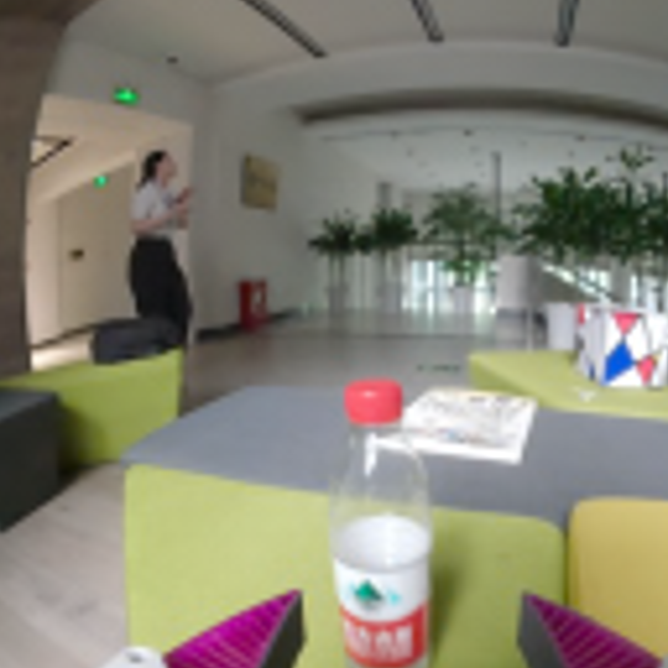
What's the distance to the surface at <634, 143> from the camera position? Use m. Round it. Just the number.
Answer:
5.5
what depth is the surface at <555, 592> at
Use m. Round it. Just the number.
Answer:
0.3
I need to know if the surface at <289, 174> is closer than 3 meters to the camera. Return a boolean.
Answer:
false
Along the viewing direction, how far away is the surface at <581, 133>? Use m. Round it. Just the number.
Answer:
5.6
farther from camera: the surface at <326, 279> than the surface at <289, 409>? Return a boolean.
Answer:
true
Estimate how far from the lens the surface at <263, 253> is. Use m. Round it. Just the number.
Answer:
5.9
